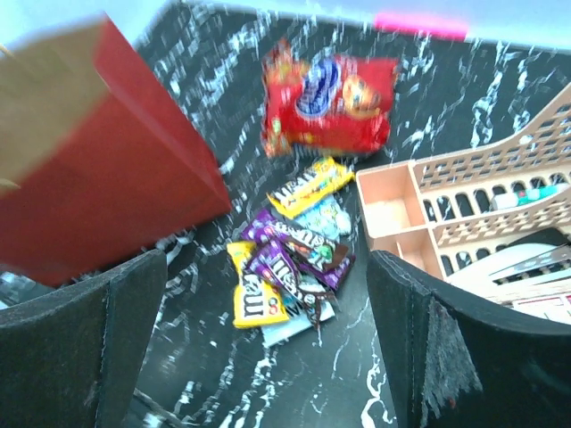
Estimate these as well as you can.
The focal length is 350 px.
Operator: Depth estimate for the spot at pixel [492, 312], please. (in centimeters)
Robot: 7.8cm
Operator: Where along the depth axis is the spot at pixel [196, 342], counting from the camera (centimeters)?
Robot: 46.3cm
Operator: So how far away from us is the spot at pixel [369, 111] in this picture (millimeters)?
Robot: 456mm
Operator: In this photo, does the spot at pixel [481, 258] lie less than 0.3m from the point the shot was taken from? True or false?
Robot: False
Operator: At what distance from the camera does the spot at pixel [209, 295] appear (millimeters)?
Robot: 488mm
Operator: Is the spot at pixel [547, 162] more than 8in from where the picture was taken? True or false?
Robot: True
